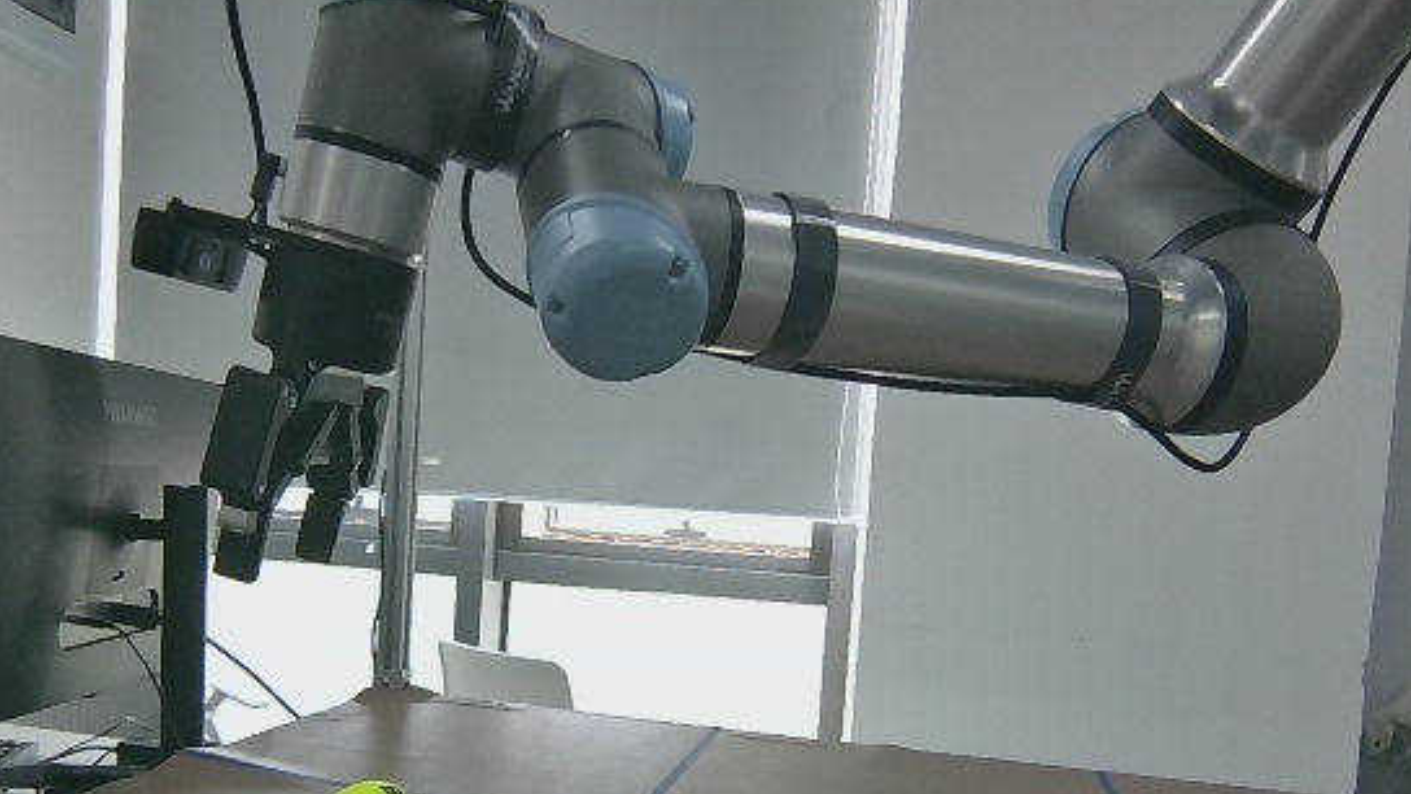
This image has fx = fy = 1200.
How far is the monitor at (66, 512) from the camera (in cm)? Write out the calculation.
True size: about 31.7 cm
Endpoints: (44, 710), (85, 354)
Size in pixels = sqrt((85 - 44)^2 + (710 - 354)^2) = 358 px
Depth = focal length * true size / size in pixels = 1200 * 31.7 / 358 = 106.3 cm
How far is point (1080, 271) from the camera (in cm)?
67.0
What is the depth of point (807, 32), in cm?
252.7
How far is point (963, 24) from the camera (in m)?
2.441
